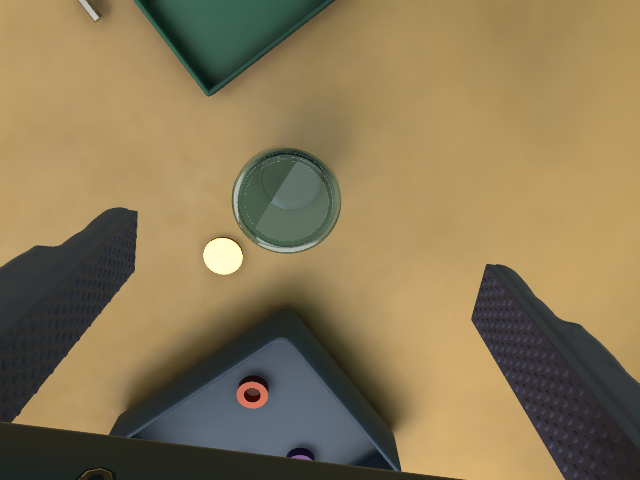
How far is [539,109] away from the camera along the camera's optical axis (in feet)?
1.13

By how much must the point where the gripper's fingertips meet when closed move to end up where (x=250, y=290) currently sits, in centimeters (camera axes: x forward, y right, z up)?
(17.5, -4.4, -2.5)

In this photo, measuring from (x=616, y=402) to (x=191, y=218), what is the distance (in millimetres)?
288

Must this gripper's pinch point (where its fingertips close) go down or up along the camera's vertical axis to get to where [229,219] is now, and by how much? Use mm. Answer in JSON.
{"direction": "up", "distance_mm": 24}

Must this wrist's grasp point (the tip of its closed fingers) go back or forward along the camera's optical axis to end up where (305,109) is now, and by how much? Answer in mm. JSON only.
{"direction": "forward", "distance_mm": 135}

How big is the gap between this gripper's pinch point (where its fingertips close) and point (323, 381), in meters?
0.16

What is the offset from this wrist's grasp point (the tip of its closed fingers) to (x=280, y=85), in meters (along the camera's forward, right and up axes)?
(0.130, -0.021, 0.104)

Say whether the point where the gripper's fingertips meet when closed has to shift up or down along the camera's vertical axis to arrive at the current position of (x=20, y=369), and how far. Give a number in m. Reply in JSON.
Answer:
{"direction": "down", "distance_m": 0.019}

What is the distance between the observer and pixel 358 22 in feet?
1.07

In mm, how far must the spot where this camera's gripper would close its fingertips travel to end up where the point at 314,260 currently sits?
168

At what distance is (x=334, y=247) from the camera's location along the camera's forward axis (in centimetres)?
37.3

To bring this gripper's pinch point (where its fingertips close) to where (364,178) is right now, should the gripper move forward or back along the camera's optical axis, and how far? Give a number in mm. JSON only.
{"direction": "forward", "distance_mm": 150}

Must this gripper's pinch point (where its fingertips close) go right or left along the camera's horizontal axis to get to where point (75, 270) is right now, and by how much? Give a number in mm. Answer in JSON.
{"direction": "left", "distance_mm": 61}

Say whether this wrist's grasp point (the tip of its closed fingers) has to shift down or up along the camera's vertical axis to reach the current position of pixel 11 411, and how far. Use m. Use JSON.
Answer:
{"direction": "down", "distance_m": 0.027}

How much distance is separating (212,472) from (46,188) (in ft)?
1.10

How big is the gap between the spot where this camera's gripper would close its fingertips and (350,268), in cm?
17.2

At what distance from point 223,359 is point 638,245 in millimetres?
288

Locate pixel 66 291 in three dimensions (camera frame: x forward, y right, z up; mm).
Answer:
(142, -65, -13)

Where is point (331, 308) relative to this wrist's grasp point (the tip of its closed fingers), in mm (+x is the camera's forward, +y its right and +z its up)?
(180, 12, -38)

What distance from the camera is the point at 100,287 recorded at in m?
0.17
